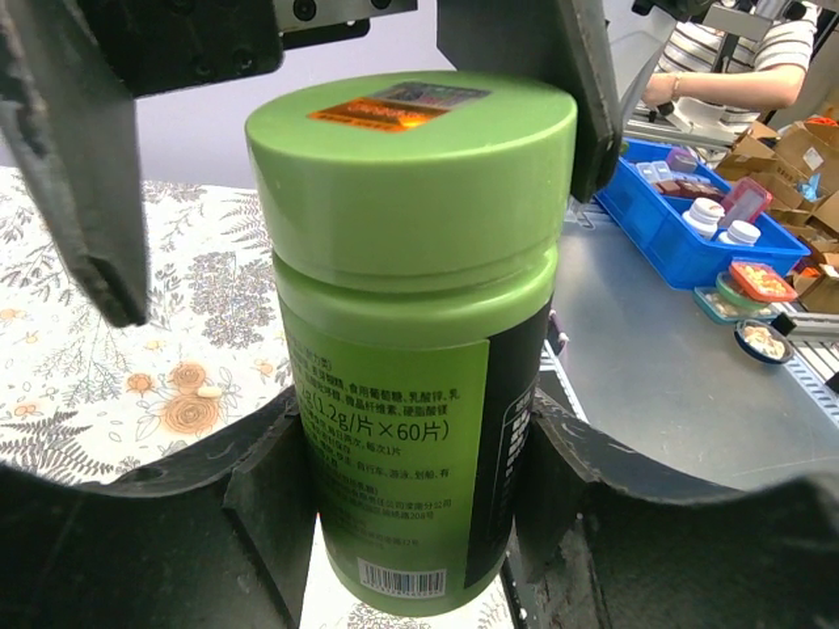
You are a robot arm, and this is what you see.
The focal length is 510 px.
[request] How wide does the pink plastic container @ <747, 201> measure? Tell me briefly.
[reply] Around 8.7 centimetres across.
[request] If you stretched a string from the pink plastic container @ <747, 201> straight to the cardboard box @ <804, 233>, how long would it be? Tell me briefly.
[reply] Around 252.5 centimetres, point to point.
